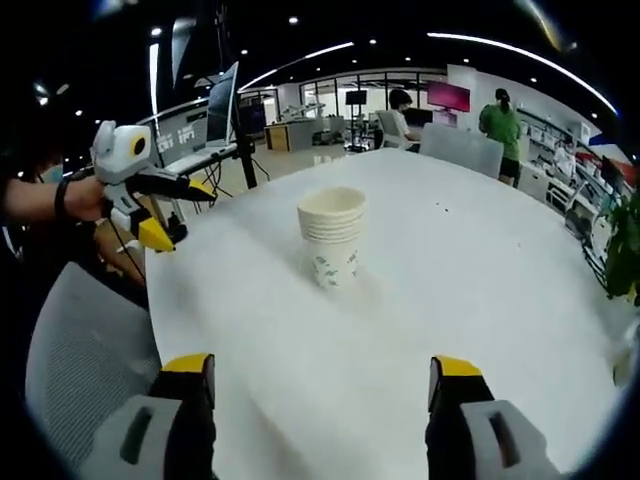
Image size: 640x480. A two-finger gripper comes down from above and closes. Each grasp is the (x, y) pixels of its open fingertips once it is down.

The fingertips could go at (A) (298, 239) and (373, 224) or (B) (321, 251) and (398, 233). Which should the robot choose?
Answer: A

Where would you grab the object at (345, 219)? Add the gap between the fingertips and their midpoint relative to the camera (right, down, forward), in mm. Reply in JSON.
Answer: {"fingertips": [[293, 224], [371, 220]], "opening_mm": 90, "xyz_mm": [13, -40, 237]}

